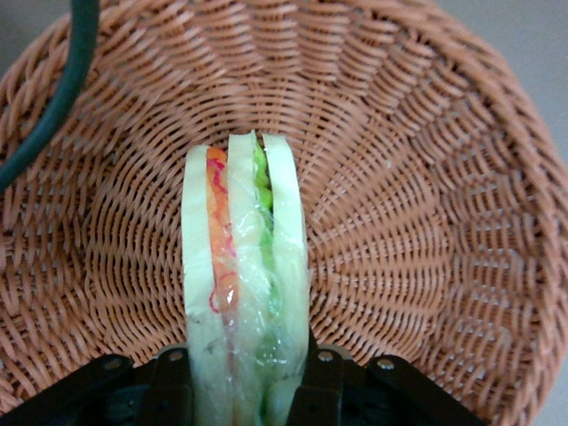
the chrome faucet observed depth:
Not in view.
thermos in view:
False.
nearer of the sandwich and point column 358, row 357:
The sandwich.
